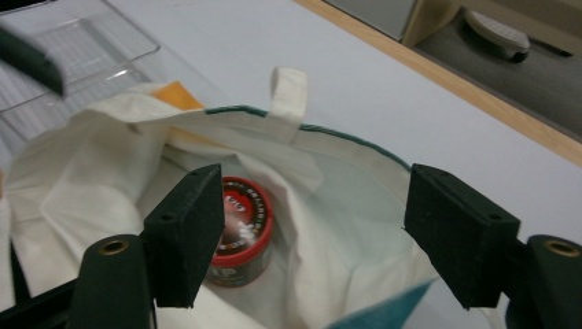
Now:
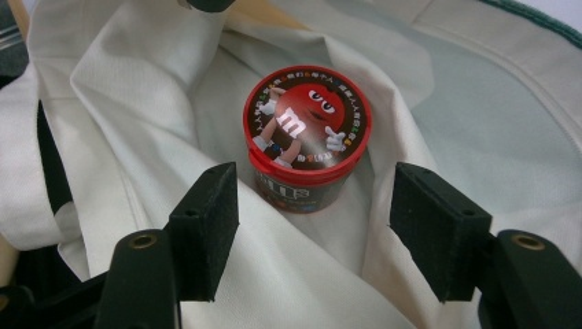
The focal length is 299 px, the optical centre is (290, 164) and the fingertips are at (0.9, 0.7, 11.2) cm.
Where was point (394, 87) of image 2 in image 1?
[286, 185]
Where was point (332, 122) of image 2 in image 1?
[244, 218]
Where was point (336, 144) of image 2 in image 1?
[247, 233]
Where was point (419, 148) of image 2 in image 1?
[308, 229]
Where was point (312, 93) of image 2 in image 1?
[228, 198]
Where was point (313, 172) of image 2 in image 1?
[232, 255]
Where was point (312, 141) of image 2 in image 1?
[230, 233]
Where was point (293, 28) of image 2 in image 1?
[214, 146]
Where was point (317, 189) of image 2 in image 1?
[240, 267]
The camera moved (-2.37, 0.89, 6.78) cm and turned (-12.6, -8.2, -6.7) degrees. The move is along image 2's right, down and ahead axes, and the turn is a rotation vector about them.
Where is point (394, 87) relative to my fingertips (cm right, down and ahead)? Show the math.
Same point in image 1: (286, 185)
Lens distortion: small
Corrected for the turn = (286, 185) rotated by (12.6, 8.2, 6.7) degrees = (331, 121)
Disparity in x = 331 - 394 = -63 px
Pixels from centre = 331 - 290 = 41 px
Depth = (focal length · move right - pixels from centre · move ahead) / disparity = (299 · (-2.37) - 41 · 6.78) / (-63) = (-708.63 - 277.98) / (-63) = -986.61 / (-63) = 15.7 cm
Right of the camera = (x - centre x) · depth / focal length = (394 - 290) · 15.7 / 299 = 5.5 cm
Down from the camera = (y - centre y) · depth / focal length = (87 - 164) · 15.7 / 299 = -4.0 cm
Offset = (right, down, depth) - fingertips = (5.5, -4.0, 15.7) - (0.9, 0.7, 11.2) = (4.6, -4.7, 4.5) cm
If I closed now, would that point be between the fingertips? no
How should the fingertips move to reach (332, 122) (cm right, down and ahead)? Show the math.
Same point in image 1: (244, 218)
Lens distortion: small
Corrected for the turn = (244, 218) rotated by (12.6, 8.2, 6.7) degrees = (286, 148)
Disparity in x = 286 - 332 = -46 px
Pixels from centre = 286 - 290 = -4 px
Depth = (focal length · move right - pixels from centre · move ahead) / disparity = (299 · (-2.37) - (-4) · 6.78) / (-46) = (-708.63 - (-27.12)) / (-46) = -681.51 / (-46) = 14.8 cm
Right of the camera = (x - centre x) · depth / focal length = (332 - 290) · 14.8 / 299 = 2.1 cm
Down from the camera = (y - centre y) · depth / focal length = (122 - 164) · 14.8 / 299 = -2.1 cm
Offset = (right, down, depth) - fingertips = (2.1, -2.1, 14.8) - (0.9, 0.7, 11.2) = (1.2, -2.8, 3.6) cm
If I closed now, would that point be between the fingertips? no
